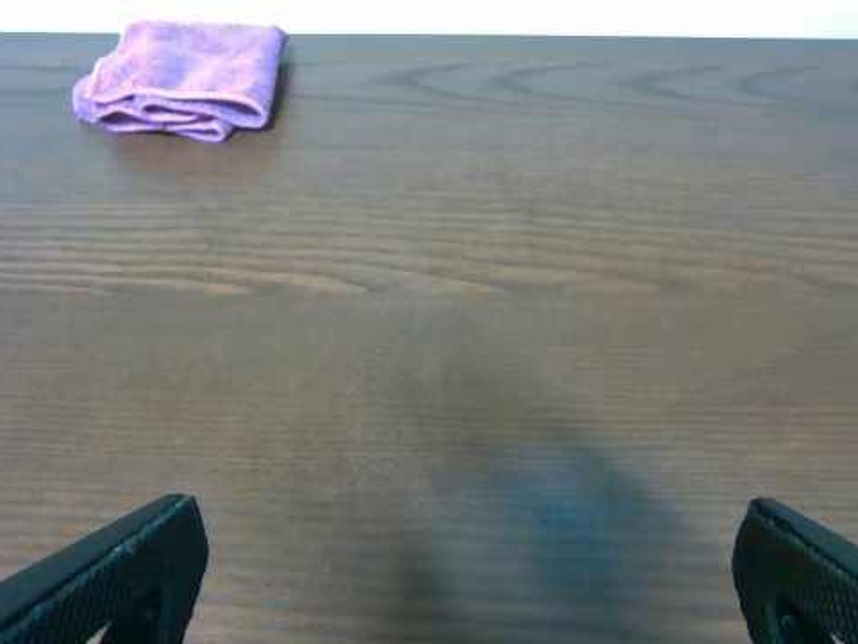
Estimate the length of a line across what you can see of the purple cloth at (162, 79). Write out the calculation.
Actual size ≈ 12.7 cm
Endpoints: (89, 76), (274, 85)
Size in the image = √((274 - 89)² + (85 - 76)²) = 185 px
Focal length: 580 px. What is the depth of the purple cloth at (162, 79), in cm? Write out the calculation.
Depth = focal length × actual size / size in the image = 580 × 12.7 / 185 = 39.8 cm
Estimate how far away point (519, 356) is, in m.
0.283
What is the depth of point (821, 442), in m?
0.253
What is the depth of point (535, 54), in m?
0.523
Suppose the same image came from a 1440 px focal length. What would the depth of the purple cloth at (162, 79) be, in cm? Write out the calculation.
Depth = focal length × actual size / size in the image = 1440 × 12.7 / 185 = 98.9 cm
